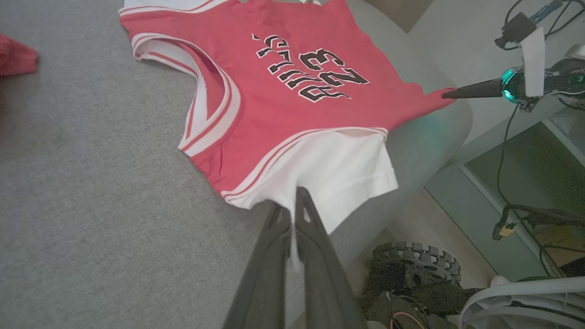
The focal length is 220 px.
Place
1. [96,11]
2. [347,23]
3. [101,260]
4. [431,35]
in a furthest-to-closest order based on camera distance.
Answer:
[431,35] → [347,23] → [96,11] → [101,260]

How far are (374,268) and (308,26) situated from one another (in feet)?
1.759

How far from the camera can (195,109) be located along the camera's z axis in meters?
0.217

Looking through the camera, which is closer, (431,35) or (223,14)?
(223,14)

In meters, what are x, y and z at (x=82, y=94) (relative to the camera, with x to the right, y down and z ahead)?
(-0.188, -0.072, 0.190)

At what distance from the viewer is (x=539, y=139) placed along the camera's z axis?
0.602 metres

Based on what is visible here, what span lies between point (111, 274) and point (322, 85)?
291 mm

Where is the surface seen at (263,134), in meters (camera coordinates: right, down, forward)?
(-0.029, -0.041, 0.223)

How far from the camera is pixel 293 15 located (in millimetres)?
372

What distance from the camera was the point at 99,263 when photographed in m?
0.150

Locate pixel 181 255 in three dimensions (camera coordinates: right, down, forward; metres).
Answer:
(-0.087, 0.063, 0.173)

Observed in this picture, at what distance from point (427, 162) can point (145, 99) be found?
1.333 ft

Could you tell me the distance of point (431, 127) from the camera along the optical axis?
1.368 ft

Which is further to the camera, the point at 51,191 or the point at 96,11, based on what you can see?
the point at 96,11

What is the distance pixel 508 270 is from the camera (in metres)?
0.829

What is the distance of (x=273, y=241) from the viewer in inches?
2.87

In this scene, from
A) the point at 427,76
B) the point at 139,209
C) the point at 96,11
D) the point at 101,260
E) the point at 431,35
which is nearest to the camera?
the point at 101,260

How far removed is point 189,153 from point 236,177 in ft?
0.165

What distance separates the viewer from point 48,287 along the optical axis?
0.134m

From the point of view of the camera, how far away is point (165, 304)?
15.8cm

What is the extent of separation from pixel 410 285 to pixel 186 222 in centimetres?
47.3

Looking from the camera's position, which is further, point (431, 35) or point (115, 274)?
point (431, 35)

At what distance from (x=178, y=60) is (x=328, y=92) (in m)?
0.179
